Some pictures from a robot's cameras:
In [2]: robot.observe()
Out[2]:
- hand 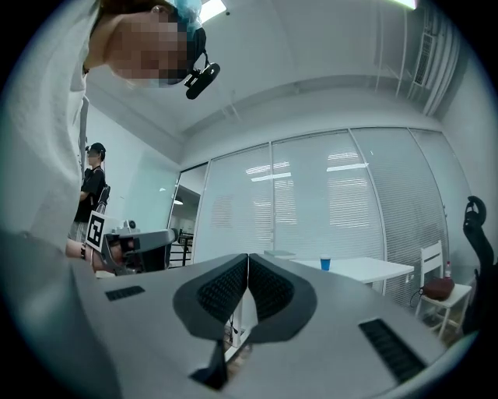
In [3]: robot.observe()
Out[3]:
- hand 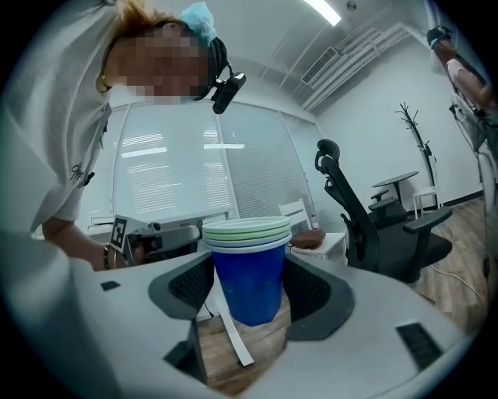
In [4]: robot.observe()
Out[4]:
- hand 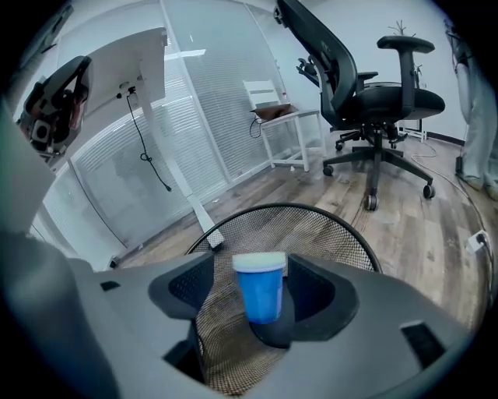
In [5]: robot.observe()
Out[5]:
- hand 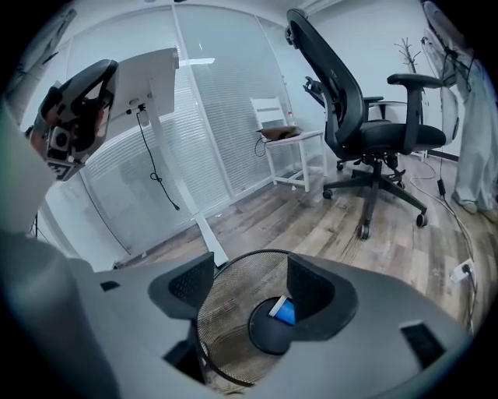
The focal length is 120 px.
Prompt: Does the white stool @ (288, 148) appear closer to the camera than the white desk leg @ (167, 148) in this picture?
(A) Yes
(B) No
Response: (B)

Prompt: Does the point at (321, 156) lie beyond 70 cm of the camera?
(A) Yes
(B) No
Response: (A)

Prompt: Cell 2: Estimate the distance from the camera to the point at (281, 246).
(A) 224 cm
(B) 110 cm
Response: (B)

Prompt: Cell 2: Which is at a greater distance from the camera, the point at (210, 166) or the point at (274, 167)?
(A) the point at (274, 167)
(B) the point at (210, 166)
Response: (B)

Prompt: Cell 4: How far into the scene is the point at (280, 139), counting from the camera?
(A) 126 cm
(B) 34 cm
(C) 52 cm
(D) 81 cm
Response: (A)

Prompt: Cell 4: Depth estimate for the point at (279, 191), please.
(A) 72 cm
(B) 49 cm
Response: (A)

